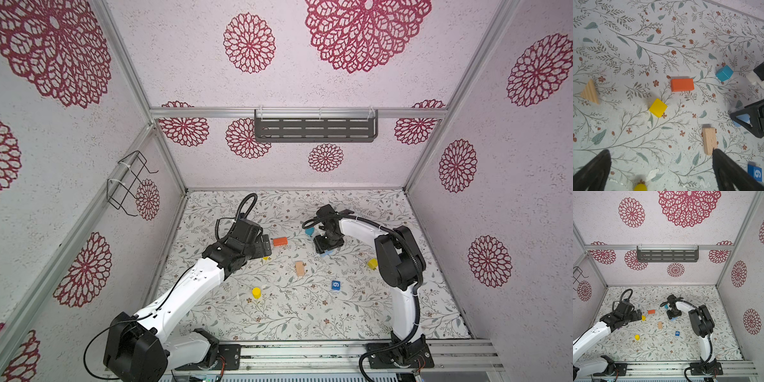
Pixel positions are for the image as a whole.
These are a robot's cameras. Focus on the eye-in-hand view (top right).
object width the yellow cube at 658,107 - 0.03 meters
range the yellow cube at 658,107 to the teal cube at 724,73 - 0.22 meters
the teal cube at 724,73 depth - 0.31 meters
